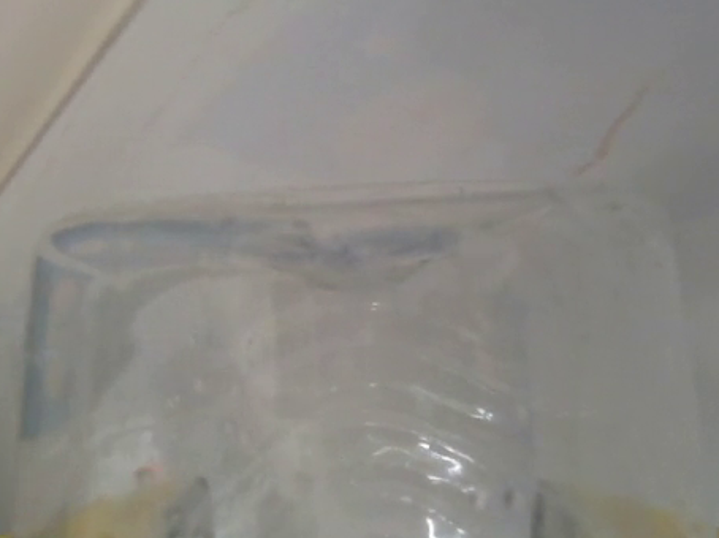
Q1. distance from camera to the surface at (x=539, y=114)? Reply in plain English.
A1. The estimated depth of the surface at (x=539, y=114) from the camera is 210 millimeters.

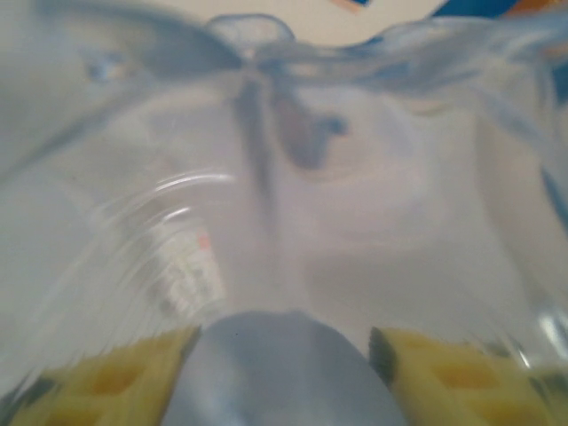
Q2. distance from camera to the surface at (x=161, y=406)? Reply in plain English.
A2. The estimated depth of the surface at (x=161, y=406) from the camera is 62 millimeters.

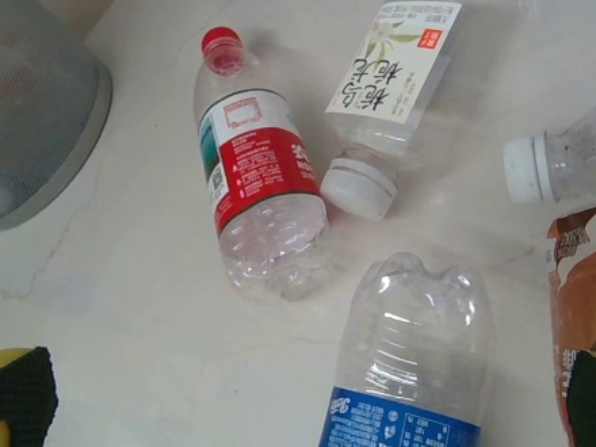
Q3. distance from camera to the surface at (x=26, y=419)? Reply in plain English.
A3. The estimated depth of the surface at (x=26, y=419) from the camera is 90 millimeters.

